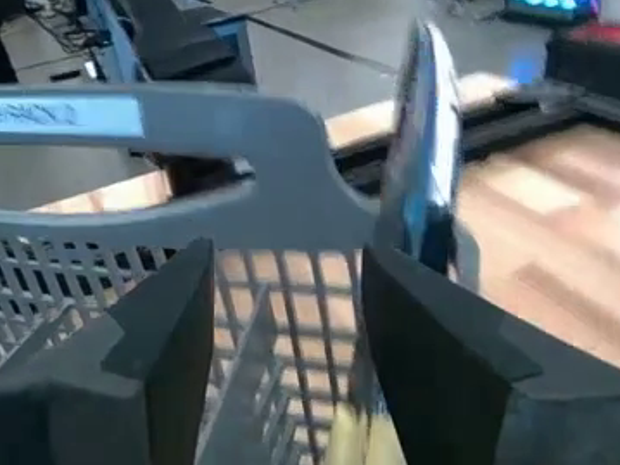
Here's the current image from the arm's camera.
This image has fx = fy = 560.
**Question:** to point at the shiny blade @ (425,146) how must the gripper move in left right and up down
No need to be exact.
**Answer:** right by 3 centimetres / up by 2 centimetres

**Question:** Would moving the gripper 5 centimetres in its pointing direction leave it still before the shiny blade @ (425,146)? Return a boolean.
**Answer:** false

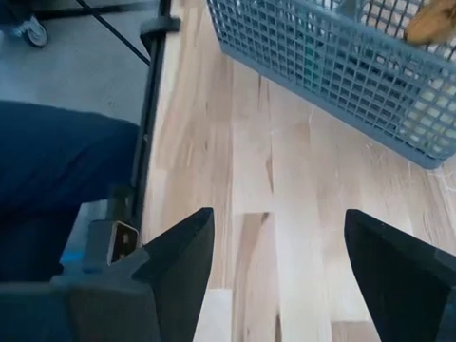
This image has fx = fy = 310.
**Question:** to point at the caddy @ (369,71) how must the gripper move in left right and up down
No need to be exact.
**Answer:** right by 9 centimetres / up by 4 centimetres

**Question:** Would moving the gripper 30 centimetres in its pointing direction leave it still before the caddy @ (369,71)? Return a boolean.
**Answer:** false

